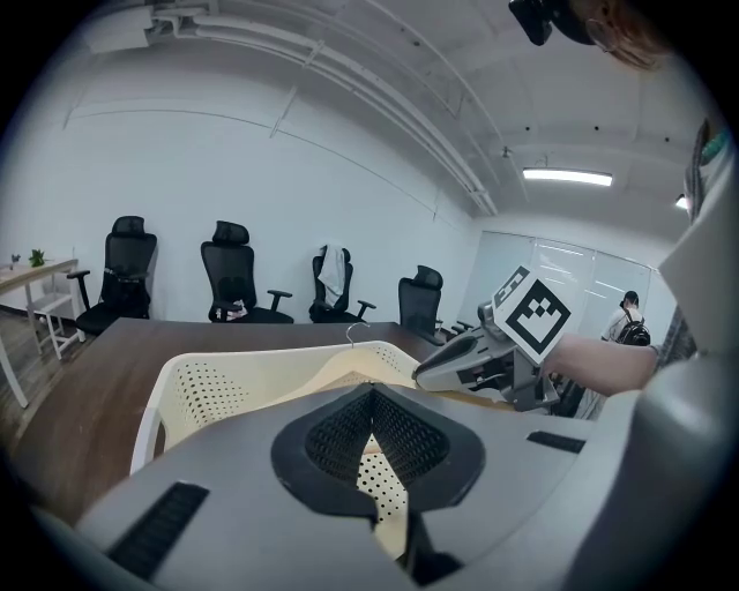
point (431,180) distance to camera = 240.5 cm.
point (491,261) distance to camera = 299.7 cm.
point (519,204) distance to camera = 254.0 cm.
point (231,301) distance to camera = 121.7 cm.
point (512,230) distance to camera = 268.1 cm.
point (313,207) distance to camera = 162.6 cm.
